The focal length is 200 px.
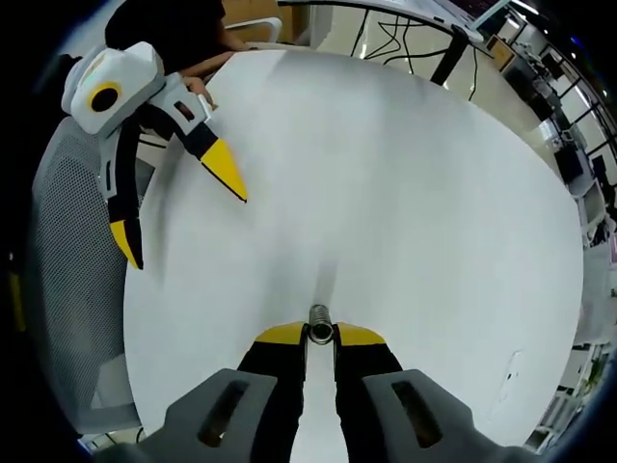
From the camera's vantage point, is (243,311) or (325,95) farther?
(325,95)

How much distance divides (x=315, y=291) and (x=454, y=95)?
411mm

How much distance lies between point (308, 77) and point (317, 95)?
0.154 ft

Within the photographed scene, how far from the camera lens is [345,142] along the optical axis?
0.690 ft

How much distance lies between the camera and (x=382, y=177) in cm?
20.3

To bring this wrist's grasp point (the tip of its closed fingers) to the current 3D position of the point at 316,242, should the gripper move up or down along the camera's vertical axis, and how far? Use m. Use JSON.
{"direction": "up", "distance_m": 0.055}

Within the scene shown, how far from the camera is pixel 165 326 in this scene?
16.3 cm

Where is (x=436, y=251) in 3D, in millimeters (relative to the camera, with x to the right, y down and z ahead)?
(128, 17, 189)

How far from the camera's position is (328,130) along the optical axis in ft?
0.698

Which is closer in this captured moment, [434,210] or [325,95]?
[434,210]

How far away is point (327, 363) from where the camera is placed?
0.165m

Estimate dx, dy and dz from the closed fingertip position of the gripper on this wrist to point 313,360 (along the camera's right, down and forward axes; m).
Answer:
(-0.006, 0.055, 0.040)

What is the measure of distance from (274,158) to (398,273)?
172 millimetres

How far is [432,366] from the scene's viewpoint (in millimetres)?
164

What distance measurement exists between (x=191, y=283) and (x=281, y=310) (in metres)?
0.097

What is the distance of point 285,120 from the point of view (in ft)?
0.704

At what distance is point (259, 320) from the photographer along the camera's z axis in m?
0.171

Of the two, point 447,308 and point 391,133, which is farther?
point 391,133

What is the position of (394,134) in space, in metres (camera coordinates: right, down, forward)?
(0.097, -0.124, 0.216)

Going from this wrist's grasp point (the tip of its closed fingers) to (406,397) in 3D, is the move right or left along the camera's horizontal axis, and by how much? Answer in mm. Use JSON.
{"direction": "right", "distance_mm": 24}

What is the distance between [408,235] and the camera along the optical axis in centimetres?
19.1

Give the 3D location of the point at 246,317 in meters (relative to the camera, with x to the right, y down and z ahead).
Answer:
(-0.064, 0.077, 0.171)

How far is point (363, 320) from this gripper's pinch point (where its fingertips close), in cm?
6.6

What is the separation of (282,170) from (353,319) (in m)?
0.162

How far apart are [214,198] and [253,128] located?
9.5 centimetres
